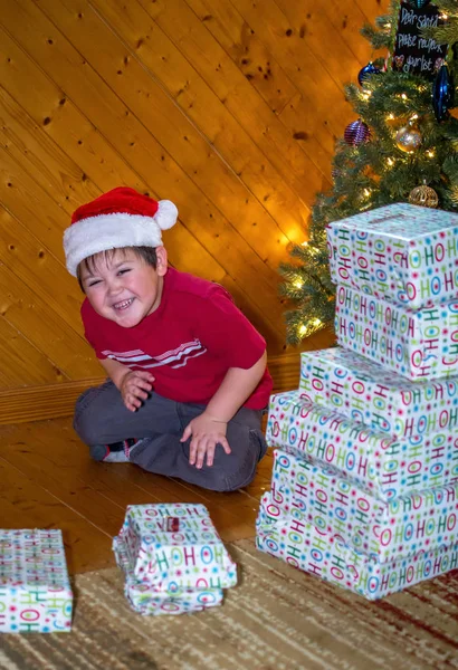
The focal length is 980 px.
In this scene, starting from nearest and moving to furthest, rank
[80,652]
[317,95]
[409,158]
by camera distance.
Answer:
[80,652]
[409,158]
[317,95]

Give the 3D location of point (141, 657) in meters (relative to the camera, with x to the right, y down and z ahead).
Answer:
(-0.14, 0.50, 1.52)

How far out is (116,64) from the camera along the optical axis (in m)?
2.67

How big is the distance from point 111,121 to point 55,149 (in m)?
0.18

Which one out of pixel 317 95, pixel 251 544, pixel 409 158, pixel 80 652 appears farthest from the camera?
pixel 317 95

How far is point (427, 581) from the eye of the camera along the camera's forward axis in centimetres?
180

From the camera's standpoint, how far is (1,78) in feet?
8.29

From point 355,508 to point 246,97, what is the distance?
1567 mm

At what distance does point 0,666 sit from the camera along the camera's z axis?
1.48 m

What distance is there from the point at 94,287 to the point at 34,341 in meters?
0.61

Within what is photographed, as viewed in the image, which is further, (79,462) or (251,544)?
(79,462)

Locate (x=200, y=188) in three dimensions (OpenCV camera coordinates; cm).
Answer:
(-8, -43, 289)

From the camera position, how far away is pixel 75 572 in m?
1.81

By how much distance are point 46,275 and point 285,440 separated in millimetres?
1102

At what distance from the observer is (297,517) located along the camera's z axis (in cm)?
186

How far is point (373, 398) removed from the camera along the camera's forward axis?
1710mm

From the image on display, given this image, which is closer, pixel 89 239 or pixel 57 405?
pixel 89 239

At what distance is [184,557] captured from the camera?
1.65 m

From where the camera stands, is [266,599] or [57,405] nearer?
[266,599]

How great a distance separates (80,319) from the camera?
2.77 meters

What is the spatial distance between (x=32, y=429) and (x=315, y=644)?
133 cm

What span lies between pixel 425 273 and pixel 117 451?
1063 mm

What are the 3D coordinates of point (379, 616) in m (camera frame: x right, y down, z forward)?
(0.26, 0.48, 1.67)
